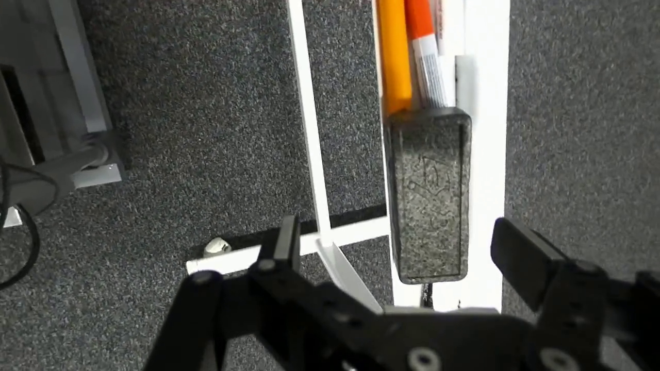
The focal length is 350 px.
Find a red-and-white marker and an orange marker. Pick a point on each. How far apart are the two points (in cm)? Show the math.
Red-and-white marker: pixel (428, 62), depth ≈ 24.9 cm
Orange marker: pixel (394, 51), depth ≈ 23.6 cm
Offset across the image ≈ 2.7 cm
Depth offset = 24.9 − 23.6 = 1.3 cm
Straight-line distance = √(offset across the image² + depth offset²) = √(2.7² + 1.3²) = 3.0 cm
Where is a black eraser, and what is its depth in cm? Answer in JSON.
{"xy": [431, 199], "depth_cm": 23.7}
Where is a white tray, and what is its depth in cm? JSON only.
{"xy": [487, 181], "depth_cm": 27.4}
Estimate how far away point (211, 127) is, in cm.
96.4
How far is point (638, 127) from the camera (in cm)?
137.7
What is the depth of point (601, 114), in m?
1.31
